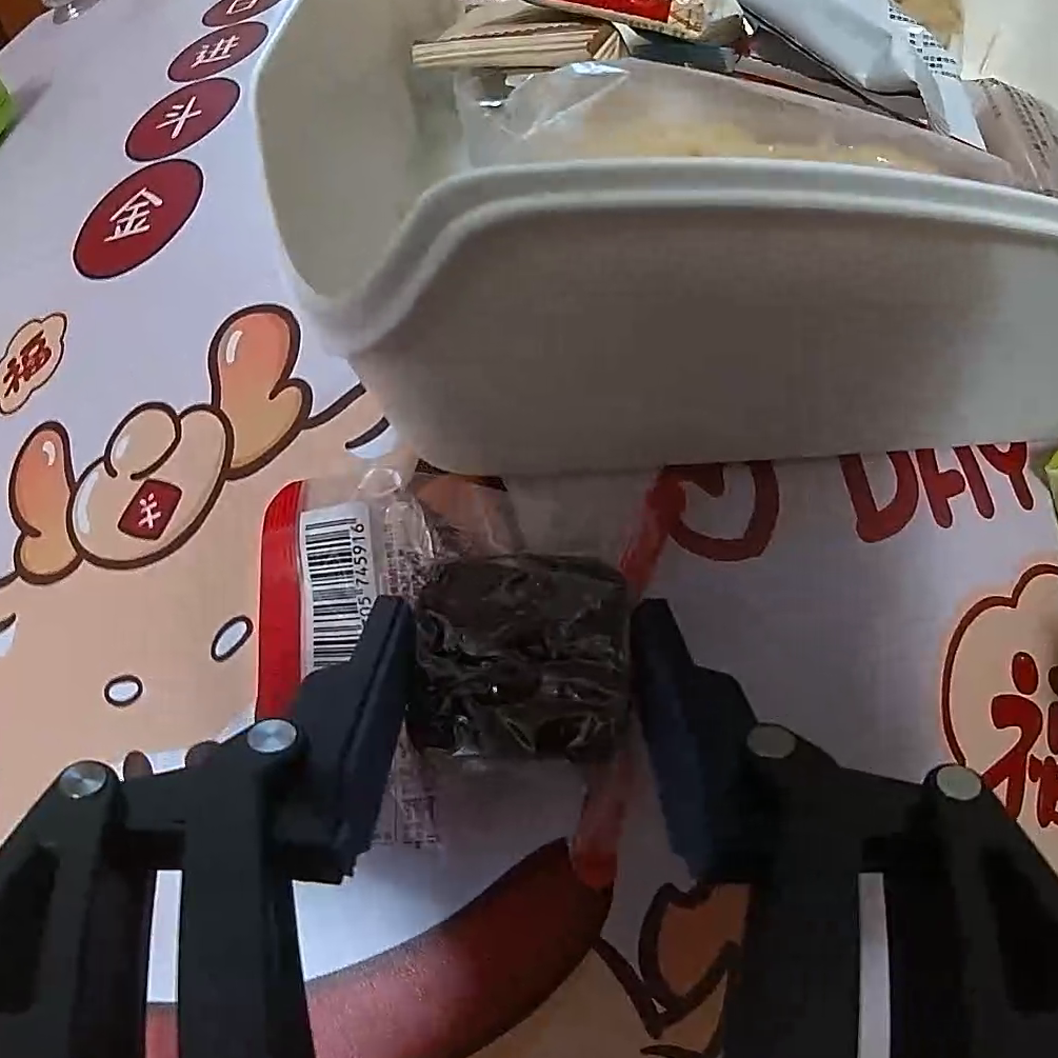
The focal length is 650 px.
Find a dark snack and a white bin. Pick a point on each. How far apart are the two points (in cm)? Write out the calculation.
Dark snack: at (518, 636), depth ≈ 11.0 cm
White bin: at (606, 313), depth ≈ 8.5 cm
Gap across the image ≈ 5.2 cm
Depth gap = 11.0 − 8.5 = 2.5 cm
Straight-line distance = √(gap across the image² + depth gap²) = √(5.2² + 2.5²) = 5.8 cm
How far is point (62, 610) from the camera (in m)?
0.13
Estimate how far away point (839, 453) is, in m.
0.14
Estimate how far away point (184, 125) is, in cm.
22.5
